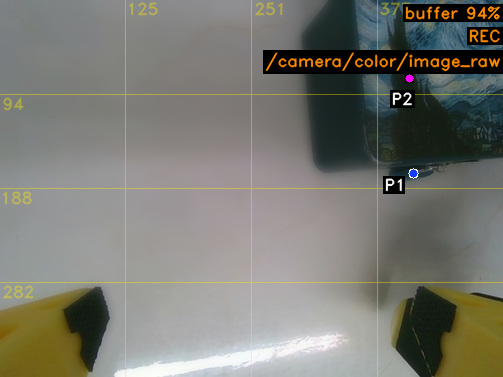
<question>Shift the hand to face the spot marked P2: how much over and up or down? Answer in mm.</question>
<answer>right 96; up 50</answer>
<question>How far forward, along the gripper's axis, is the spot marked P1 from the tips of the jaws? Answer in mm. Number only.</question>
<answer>167</answer>
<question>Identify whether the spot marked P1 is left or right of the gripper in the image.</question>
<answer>right</answer>
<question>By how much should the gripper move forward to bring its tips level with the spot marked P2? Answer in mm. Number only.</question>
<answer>134</answer>
